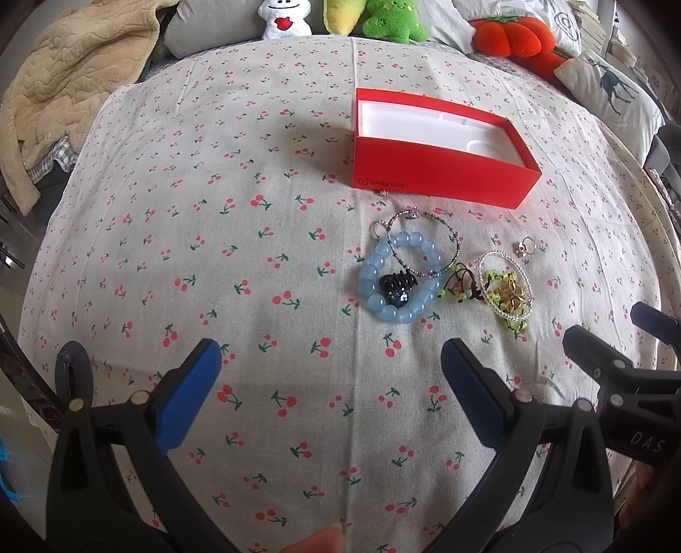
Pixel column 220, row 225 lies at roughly 7.9 in from the camera.
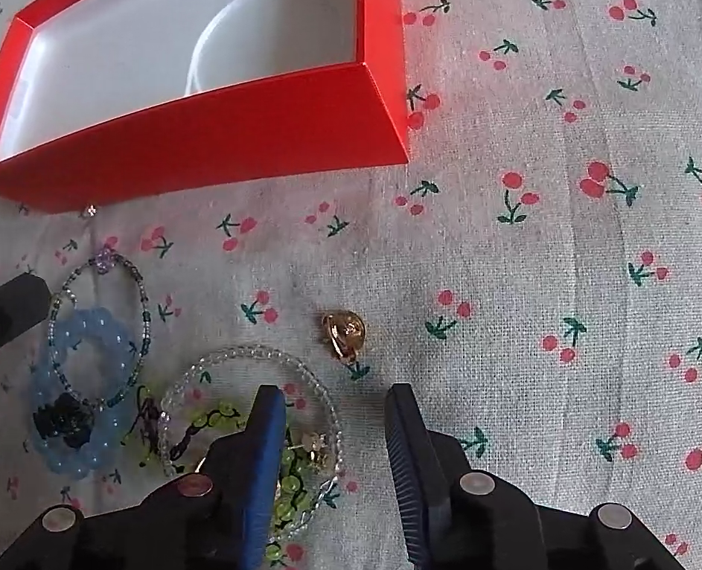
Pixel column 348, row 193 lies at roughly 5.7 in from the camera.
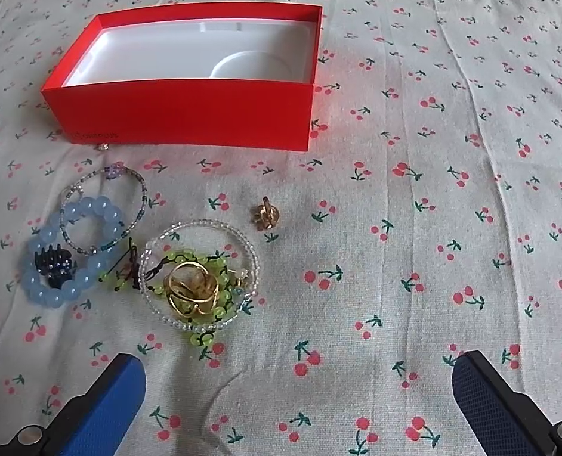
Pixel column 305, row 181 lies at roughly 8.3 in from the camera.
